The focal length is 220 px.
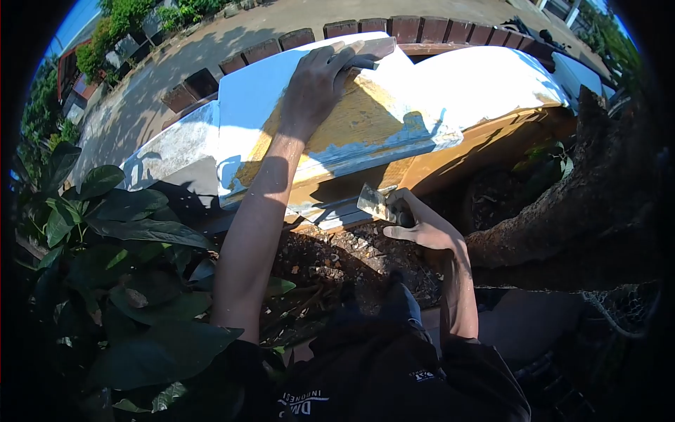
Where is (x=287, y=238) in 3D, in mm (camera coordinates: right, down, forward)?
(-407, 258, 1583)

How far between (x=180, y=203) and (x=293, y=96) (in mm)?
540

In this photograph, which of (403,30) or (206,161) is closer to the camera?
(206,161)

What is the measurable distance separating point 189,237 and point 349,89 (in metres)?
0.320

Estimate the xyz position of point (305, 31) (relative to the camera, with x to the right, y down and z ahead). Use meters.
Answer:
(-0.107, -0.518, 0.490)

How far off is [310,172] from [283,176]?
0.323 ft

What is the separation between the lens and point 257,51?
0.506 metres

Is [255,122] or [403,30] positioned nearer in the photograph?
[255,122]

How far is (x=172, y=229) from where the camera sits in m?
0.192

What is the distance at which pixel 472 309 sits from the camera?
31.5 centimetres

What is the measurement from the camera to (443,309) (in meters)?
0.355

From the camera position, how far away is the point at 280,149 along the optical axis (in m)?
0.284

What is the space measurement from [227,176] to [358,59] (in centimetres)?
29.8

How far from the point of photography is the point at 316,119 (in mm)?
305

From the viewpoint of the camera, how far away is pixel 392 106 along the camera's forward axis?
1.110 ft

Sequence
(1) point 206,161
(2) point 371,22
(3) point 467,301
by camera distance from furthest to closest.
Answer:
1. (2) point 371,22
2. (1) point 206,161
3. (3) point 467,301

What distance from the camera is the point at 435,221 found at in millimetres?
345

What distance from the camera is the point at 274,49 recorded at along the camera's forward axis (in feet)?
1.721

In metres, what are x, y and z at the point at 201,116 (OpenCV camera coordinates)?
(-0.342, -0.214, 0.419)

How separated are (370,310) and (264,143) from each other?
1290mm

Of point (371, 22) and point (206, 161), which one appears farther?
point (371, 22)

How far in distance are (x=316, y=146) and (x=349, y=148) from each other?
5.5 cm

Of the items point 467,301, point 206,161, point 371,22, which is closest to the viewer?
point 467,301
